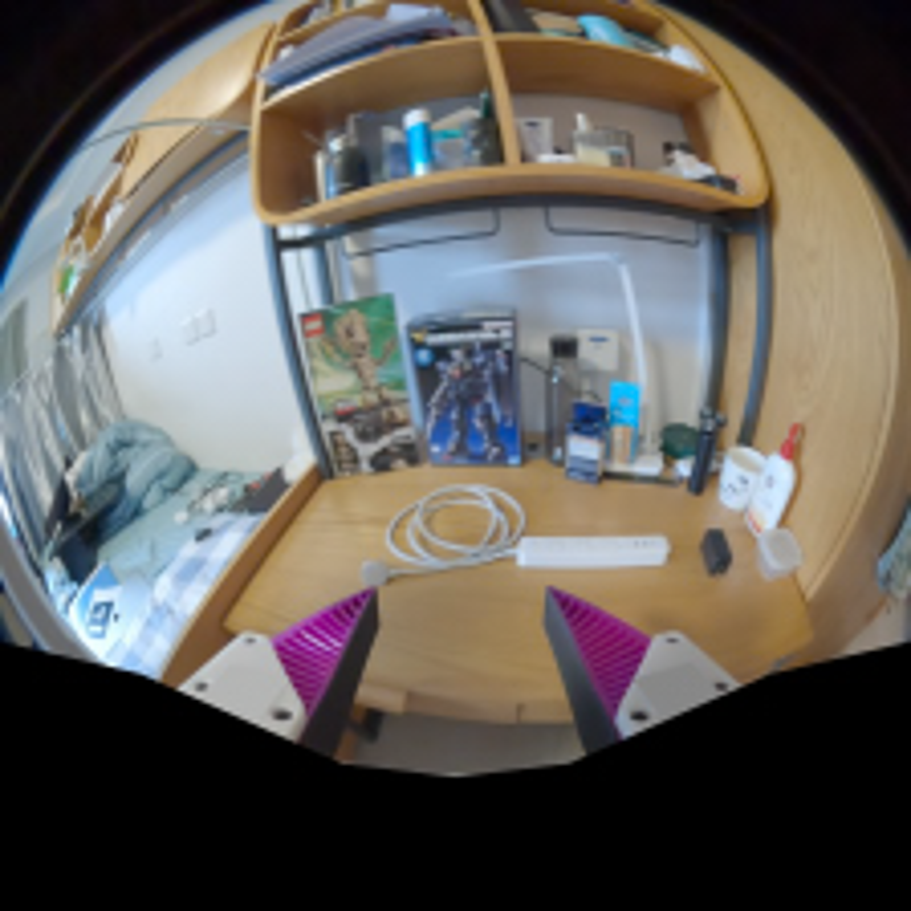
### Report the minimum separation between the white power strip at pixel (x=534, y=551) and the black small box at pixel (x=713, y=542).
57 mm.

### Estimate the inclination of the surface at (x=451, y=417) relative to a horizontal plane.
89 degrees.

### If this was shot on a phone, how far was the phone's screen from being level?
59 degrees.

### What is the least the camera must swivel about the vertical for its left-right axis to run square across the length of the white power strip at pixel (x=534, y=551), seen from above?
75 degrees.

